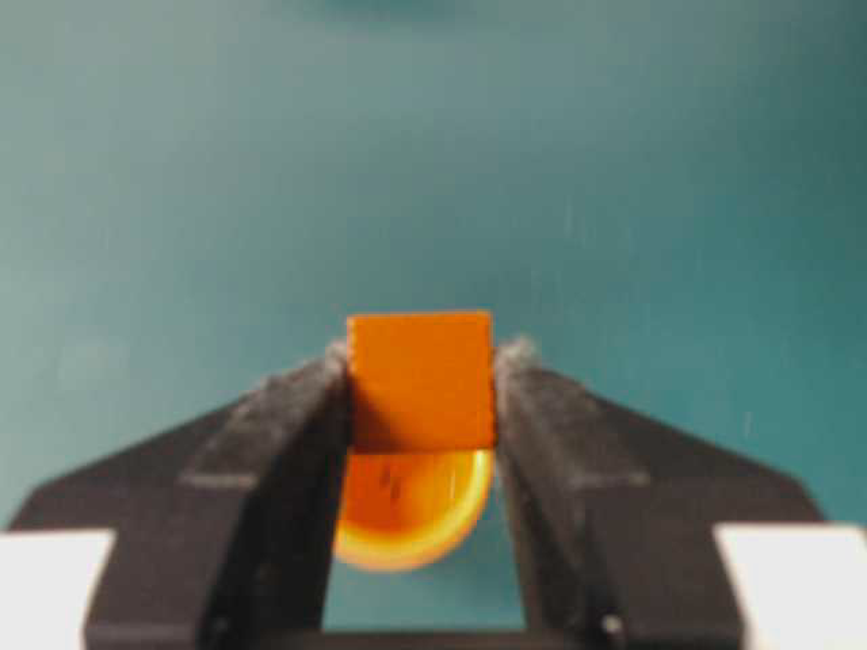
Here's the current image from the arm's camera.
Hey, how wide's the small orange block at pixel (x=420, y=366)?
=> I'd put it at 2.5 centimetres.
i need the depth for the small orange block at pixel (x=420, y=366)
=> It's about 15.5 centimetres away.
